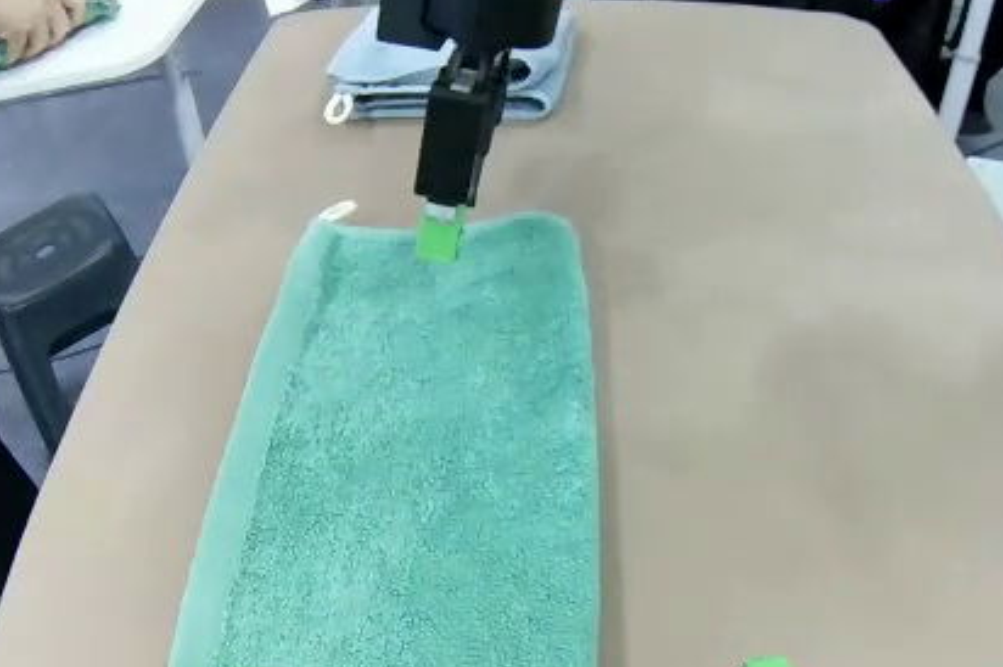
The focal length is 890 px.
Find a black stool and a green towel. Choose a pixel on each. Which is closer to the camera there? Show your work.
Black stool: pixel (52, 276), depth: about 128.6 cm
Green towel: pixel (398, 556), depth: about 39.6 cm
Depths: 39.6 < 128.6
Answer: green towel
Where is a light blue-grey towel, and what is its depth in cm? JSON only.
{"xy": [385, 76], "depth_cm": 64.1}
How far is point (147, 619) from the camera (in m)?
0.380
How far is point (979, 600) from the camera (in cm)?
37.2
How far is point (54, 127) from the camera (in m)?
2.456
